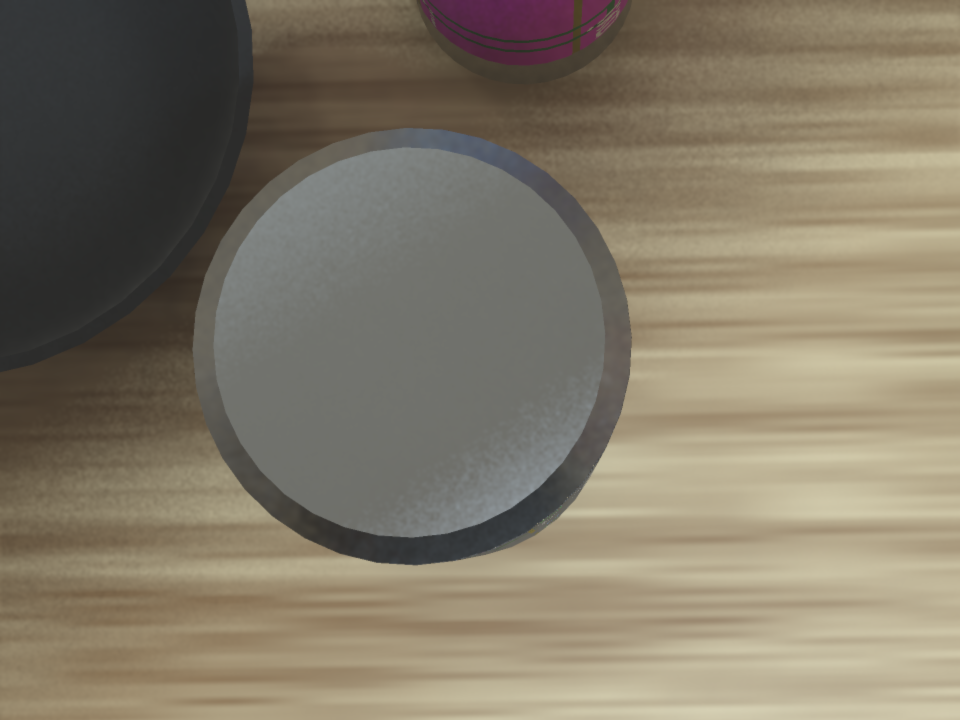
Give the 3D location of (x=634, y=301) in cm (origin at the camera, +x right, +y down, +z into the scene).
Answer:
(3.4, -1.3, 36.1)

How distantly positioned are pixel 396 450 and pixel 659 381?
0.434 feet

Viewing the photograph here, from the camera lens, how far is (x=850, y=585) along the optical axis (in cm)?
35.2

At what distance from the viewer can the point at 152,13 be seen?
1.197 ft

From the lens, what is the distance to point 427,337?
0.239 metres

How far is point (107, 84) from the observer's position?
36.8 centimetres

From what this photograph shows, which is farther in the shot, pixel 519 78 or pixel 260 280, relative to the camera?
pixel 519 78

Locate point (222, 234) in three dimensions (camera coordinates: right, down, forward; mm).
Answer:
(-58, -28, 367)

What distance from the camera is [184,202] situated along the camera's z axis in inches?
13.75

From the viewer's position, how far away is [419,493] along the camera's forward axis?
237 millimetres

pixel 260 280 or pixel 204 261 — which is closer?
pixel 260 280

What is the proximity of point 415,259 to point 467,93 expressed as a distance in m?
0.136

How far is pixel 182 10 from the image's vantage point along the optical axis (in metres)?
0.359

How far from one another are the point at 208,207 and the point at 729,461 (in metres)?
0.125

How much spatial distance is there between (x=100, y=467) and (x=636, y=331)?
0.123m

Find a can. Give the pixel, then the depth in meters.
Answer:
(412, 347), 0.239 meters

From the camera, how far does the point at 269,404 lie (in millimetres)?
239
